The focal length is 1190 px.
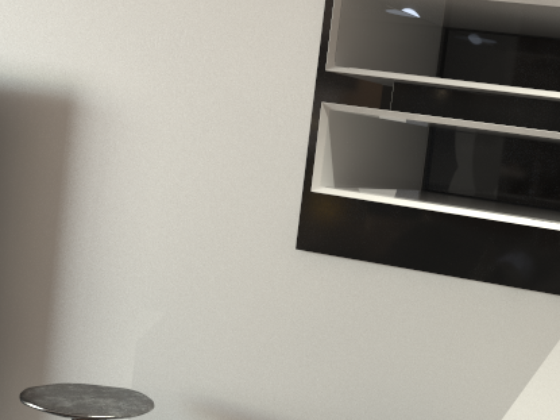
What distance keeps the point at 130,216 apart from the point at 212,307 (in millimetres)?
233

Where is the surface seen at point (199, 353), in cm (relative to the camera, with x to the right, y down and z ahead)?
(-14, 26, 216)

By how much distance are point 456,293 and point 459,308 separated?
0.02 metres

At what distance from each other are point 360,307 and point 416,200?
31 cm

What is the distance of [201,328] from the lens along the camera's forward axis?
2157mm

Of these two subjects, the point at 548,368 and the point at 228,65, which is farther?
the point at 228,65

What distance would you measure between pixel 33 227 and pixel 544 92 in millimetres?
1097

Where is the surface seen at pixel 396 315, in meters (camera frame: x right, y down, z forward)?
(0.19, 0.18, 1.98)

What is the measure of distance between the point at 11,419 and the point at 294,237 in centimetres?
71

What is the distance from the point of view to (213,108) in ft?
7.03

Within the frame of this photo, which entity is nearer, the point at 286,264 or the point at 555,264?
the point at 555,264

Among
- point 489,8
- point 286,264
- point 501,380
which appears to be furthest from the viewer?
point 286,264

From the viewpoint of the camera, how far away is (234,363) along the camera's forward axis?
6.98 feet

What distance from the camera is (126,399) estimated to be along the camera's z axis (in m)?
2.05

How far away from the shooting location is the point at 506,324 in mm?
1886

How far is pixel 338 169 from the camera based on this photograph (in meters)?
1.85

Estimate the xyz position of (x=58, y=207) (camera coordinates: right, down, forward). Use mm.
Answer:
(-406, -2, 2301)

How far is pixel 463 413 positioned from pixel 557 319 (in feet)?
0.75

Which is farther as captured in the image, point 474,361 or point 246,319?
point 246,319

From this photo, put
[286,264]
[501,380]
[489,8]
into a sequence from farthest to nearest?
[286,264], [501,380], [489,8]

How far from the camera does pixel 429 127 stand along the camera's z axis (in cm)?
218

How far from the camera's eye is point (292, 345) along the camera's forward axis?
2.07m

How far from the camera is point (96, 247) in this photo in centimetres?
226
